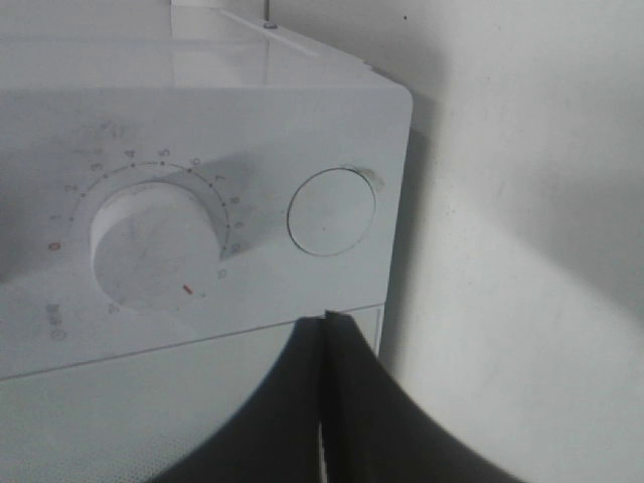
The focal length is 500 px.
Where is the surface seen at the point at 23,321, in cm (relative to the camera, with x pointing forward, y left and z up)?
(16.3, 9.6, -3.2)

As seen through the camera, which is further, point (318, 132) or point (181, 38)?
point (181, 38)

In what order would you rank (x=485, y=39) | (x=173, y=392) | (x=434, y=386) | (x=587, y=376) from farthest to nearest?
(x=434, y=386)
(x=173, y=392)
(x=485, y=39)
(x=587, y=376)

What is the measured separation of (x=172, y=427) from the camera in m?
0.206

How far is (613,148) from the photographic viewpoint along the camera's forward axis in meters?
0.130

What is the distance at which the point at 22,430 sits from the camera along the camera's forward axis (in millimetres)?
180

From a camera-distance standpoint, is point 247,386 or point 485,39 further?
point 247,386

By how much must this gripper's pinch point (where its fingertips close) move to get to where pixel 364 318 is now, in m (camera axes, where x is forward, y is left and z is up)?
(0.099, -0.018, -0.011)

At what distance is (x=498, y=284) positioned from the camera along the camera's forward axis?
0.176 meters

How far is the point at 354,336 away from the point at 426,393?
0.144 metres

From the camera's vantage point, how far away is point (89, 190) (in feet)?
0.500

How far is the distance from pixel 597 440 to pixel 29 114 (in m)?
0.183

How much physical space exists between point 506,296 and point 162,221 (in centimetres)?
11.6

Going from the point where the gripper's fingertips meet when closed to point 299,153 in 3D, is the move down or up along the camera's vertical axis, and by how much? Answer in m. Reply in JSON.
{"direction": "up", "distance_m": 0.055}

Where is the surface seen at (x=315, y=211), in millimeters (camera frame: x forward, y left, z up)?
(185, 3, 4)

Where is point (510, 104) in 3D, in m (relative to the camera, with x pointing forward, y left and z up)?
(0.162, -0.060, 0.038)

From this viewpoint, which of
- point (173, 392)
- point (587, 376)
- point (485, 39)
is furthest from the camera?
point (173, 392)

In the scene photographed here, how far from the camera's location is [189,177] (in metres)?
0.162

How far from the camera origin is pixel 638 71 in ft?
0.398

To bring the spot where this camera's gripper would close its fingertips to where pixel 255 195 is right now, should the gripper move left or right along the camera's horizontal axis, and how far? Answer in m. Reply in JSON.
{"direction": "left", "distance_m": 0.024}

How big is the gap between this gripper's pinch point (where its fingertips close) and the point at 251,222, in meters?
0.069

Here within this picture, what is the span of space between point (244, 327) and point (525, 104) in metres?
0.128

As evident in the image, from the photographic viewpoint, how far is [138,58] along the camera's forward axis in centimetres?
18.5

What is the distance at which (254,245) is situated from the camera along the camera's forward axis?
0.182 metres

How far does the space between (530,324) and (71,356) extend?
0.155 metres

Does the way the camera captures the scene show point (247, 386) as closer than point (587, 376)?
No

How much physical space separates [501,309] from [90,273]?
0.455ft
